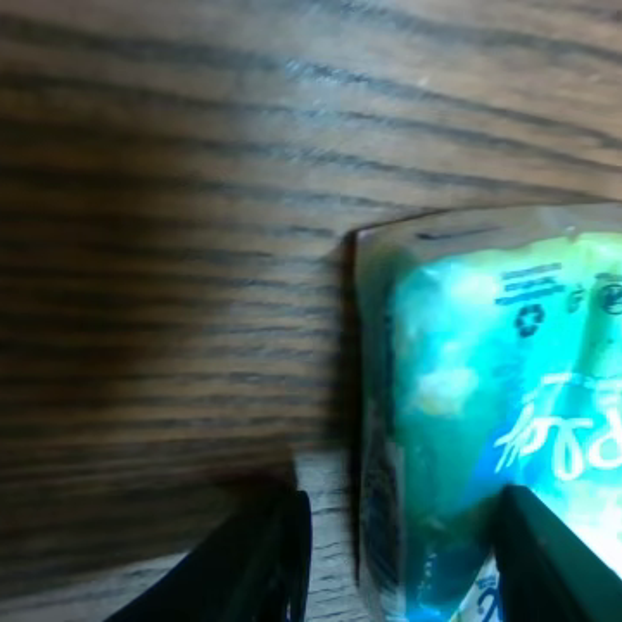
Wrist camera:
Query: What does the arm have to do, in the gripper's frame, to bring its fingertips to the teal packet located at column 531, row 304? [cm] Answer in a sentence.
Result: Relative to the jaws and in their own frame, the teal packet is 2.1 cm to the right, 3.7 cm up and 0.4 cm forward.
